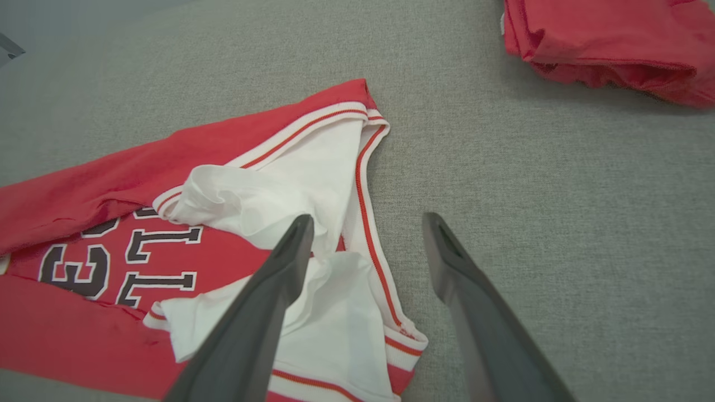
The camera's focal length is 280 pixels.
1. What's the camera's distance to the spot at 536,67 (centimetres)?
~18.6 centimetres.
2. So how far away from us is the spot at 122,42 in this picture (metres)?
~0.350 metres.
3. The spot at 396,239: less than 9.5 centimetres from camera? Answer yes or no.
No.
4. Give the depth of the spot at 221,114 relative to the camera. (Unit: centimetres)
~24.0 centimetres.
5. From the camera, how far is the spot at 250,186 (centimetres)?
~17.1 centimetres.
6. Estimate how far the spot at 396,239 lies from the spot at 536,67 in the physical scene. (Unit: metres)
~0.153 metres.
